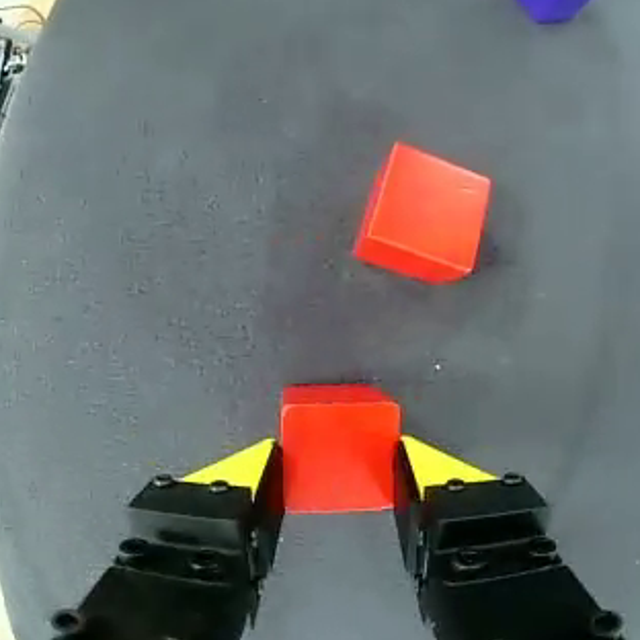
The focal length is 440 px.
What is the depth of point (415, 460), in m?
0.090
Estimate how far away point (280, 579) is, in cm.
12.2
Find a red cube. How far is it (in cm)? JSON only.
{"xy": [425, 214], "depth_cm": 11.1}
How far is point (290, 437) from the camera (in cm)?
10.2
